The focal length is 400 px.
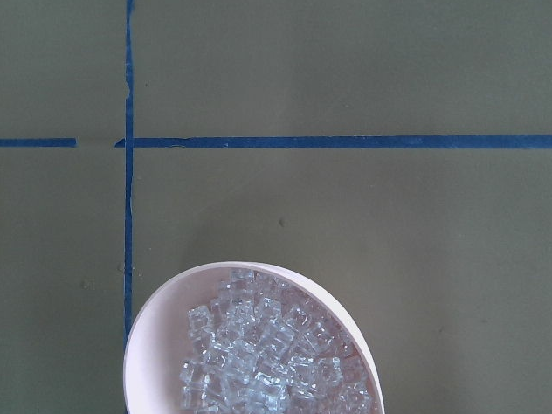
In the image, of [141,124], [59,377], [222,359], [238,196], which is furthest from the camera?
[59,377]

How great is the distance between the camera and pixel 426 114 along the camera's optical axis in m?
0.322

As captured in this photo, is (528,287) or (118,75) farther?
(118,75)

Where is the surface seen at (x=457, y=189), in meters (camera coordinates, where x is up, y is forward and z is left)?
(0.013, 0.318, -0.143)

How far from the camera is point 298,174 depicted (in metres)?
0.362

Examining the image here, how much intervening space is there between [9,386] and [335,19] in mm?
573

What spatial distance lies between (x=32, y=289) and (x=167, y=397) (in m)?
0.245

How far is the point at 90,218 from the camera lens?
44.8 cm

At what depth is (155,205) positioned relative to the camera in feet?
1.370

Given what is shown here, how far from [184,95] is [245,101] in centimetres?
6.7

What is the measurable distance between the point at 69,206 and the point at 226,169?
202 mm

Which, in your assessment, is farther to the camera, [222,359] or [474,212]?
[222,359]

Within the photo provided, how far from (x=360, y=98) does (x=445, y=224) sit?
124 mm

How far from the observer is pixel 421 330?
1.095ft

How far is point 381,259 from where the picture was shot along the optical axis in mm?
342

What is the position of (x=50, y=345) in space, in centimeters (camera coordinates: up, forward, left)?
(-16.5, 48.2, 26.9)

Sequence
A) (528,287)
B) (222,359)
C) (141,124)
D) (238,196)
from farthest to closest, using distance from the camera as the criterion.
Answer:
(141,124) → (238,196) → (222,359) → (528,287)

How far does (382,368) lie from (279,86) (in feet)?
0.861

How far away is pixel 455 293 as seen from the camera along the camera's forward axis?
1.061 ft

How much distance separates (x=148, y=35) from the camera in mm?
407

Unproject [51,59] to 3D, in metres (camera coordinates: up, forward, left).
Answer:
(0.166, 0.453, 0.252)

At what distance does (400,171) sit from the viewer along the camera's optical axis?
332 millimetres

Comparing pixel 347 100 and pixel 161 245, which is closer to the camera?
pixel 347 100
